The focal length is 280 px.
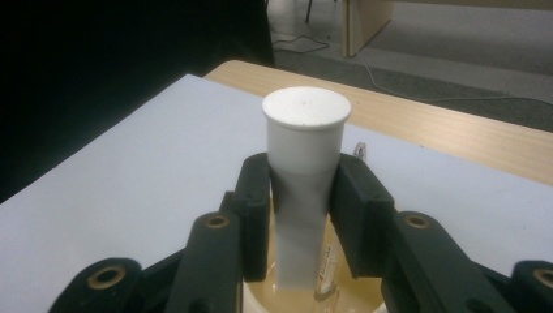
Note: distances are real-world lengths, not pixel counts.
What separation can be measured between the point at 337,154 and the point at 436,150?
0.842ft

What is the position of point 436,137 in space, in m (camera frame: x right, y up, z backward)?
(0.188, 0.022, -0.332)

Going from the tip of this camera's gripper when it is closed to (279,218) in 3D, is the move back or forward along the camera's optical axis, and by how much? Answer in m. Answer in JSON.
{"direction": "back", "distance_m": 0.018}

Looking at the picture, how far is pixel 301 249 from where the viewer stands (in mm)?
98

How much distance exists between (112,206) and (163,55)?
552 millimetres

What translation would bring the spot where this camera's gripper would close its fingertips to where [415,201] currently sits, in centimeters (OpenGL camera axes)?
(11.8, -3.5, -14.5)

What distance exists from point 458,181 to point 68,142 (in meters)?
0.700

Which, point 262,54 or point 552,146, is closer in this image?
point 552,146

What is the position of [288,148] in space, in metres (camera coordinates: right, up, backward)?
(0.004, 0.002, -0.078)

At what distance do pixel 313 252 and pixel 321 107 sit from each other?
0.051 metres

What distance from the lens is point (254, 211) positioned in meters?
0.070

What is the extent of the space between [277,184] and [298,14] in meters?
2.622

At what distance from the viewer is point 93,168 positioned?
1.214 feet

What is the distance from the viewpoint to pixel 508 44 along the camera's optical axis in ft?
5.304

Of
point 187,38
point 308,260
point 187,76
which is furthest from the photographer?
point 187,38

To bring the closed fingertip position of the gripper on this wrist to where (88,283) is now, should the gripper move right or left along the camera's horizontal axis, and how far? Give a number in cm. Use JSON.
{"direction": "left", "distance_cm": 4.6}

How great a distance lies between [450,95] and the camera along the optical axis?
4.616 feet

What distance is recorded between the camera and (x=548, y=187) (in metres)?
0.245

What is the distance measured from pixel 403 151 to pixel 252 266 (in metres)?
0.267

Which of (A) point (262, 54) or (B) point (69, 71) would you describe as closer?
(B) point (69, 71)

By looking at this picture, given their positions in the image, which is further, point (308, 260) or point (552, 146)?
point (552, 146)

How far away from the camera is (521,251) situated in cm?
21.4

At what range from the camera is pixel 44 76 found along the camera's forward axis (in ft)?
1.780

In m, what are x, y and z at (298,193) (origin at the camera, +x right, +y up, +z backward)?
(0.007, -0.011, -0.087)

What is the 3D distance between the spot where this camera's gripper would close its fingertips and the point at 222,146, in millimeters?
255

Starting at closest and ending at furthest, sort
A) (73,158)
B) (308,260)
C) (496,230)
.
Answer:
(308,260)
(496,230)
(73,158)

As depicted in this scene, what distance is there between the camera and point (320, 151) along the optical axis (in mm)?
78
